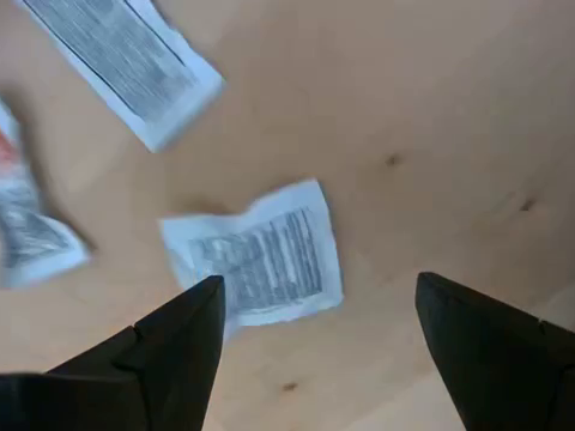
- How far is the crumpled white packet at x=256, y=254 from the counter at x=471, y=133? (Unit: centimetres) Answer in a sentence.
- The distance is about 7.9 centimeters.
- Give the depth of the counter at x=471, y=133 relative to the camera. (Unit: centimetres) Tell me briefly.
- Looks like 12.1 centimeters.
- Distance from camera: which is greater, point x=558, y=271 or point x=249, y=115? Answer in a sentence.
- It's point x=558, y=271.
